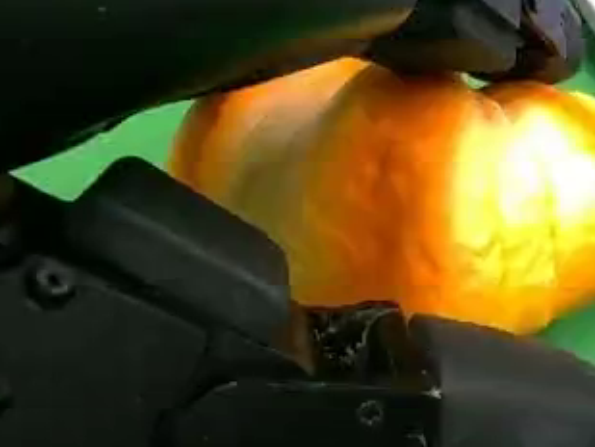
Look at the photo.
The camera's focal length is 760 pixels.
Which is at less depth: point column 228, row 20 or point column 488, row 266?
(A) point column 228, row 20
(B) point column 488, row 266
=> (A)
Based on this photo, what's the distance between point column 228, row 20 and point column 25, row 309?
(A) 0.070 m
(B) 0.008 m
(C) 0.017 m
(D) 0.034 m
=> (D)
Does the gap between the lens and point column 253, row 12 exceed 0.12 m?
(A) No
(B) Yes
=> (A)
distance from camera to point column 224, row 29?
(A) 0.071 m
(B) 0.103 m
=> (A)
Guess how far point column 25, row 309 is from the lens.
(A) 0.056 m
(B) 0.079 m
=> (B)
Estimate the camera's range to point column 131, row 401.
(A) 0.159 m
(B) 0.309 m
(C) 0.601 m
(D) 0.082 m
=> (D)
Distance of point column 68, row 93 from the lens?
(A) 0.067 m
(B) 0.134 m
(C) 0.095 m
(D) 0.048 m
=> (A)
